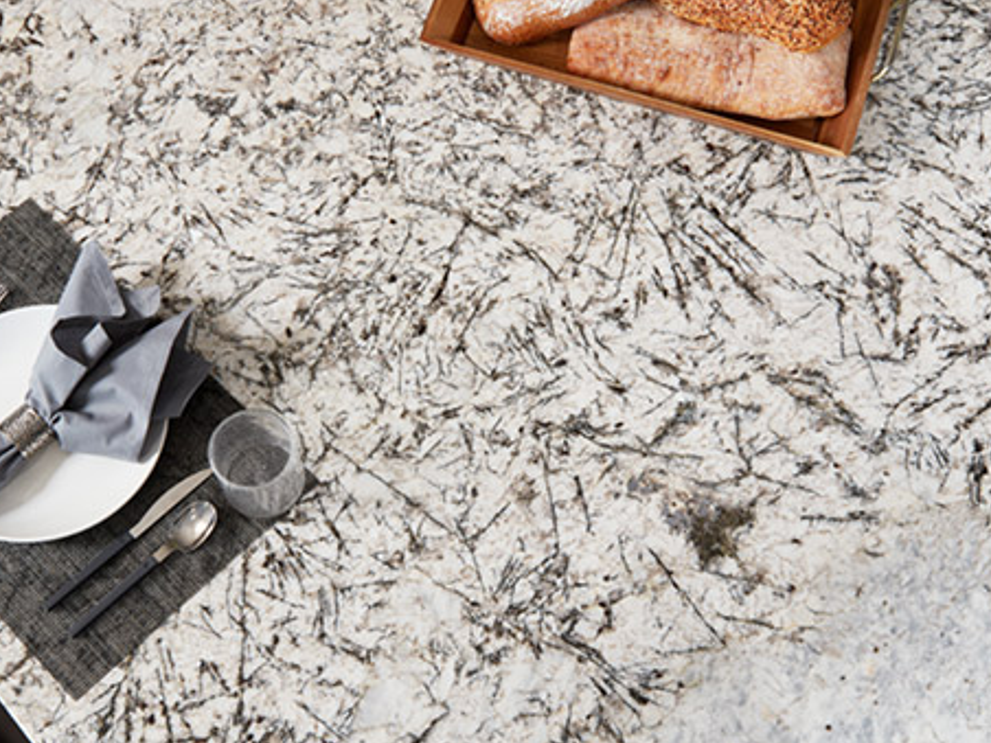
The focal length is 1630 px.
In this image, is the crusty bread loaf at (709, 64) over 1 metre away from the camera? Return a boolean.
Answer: True
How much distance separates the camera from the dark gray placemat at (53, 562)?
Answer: 1.72 metres.
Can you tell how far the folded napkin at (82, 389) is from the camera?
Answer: 1.74 metres.
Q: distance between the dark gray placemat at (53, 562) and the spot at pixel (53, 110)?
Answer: 0.58 metres.
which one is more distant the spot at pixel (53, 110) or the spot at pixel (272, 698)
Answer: The spot at pixel (53, 110).
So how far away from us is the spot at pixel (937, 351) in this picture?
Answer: 1.80 metres.
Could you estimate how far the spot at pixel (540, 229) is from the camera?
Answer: 1.87 metres.
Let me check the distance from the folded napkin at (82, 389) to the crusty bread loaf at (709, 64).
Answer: 0.79 metres.
